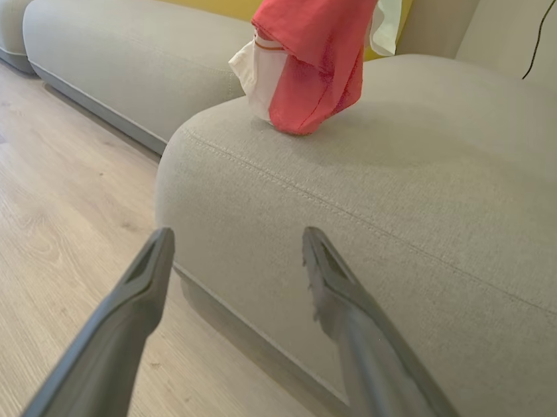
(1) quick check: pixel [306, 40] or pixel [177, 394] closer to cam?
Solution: pixel [306, 40]
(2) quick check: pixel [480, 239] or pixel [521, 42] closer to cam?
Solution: pixel [480, 239]
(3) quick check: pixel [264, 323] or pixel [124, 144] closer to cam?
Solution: pixel [264, 323]
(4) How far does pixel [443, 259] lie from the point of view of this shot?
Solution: 30.7 centimetres
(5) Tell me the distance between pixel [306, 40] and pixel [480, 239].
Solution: 25.5 centimetres
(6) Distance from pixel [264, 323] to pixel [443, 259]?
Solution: 23.4 centimetres
